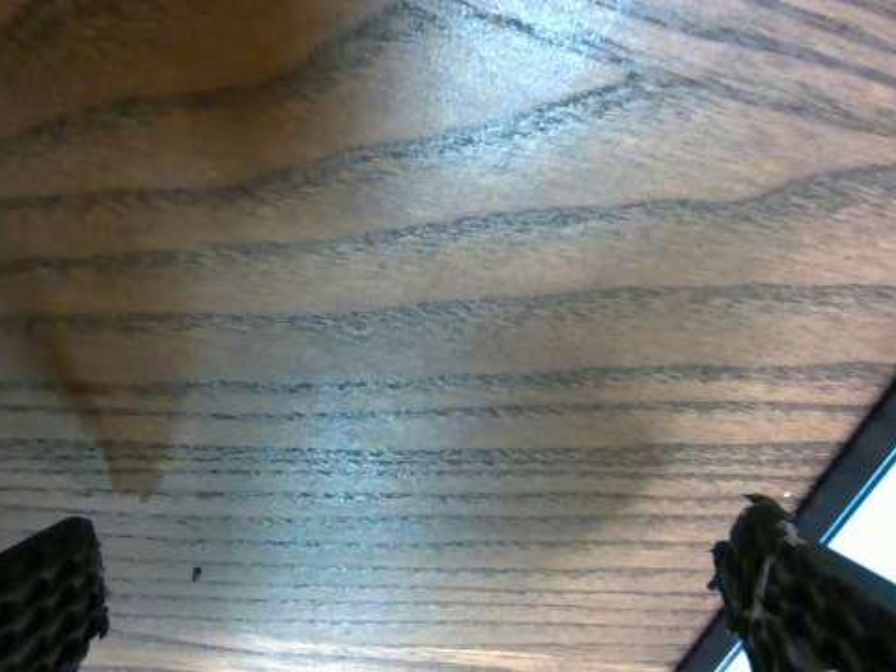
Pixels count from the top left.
the phone forward separation from the fingertips along the gripper's axis - 1.0in
sideways alignment to the phone - 4.1in to the right
